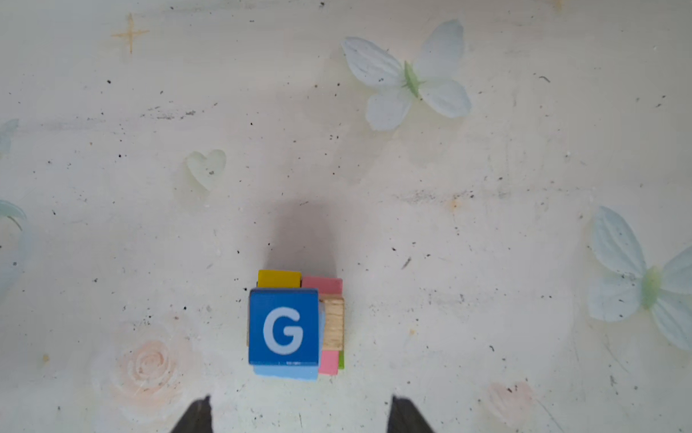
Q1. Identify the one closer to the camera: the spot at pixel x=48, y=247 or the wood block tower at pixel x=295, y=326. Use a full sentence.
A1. Comparing the spot at pixel x=48, y=247 with the wood block tower at pixel x=295, y=326, the nearer to the camera is the wood block tower at pixel x=295, y=326.

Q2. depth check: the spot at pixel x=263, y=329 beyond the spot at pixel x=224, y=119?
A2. No.

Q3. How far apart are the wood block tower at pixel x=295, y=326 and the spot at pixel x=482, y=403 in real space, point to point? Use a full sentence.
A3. The wood block tower at pixel x=295, y=326 and the spot at pixel x=482, y=403 sit about 8.6 inches from each other.

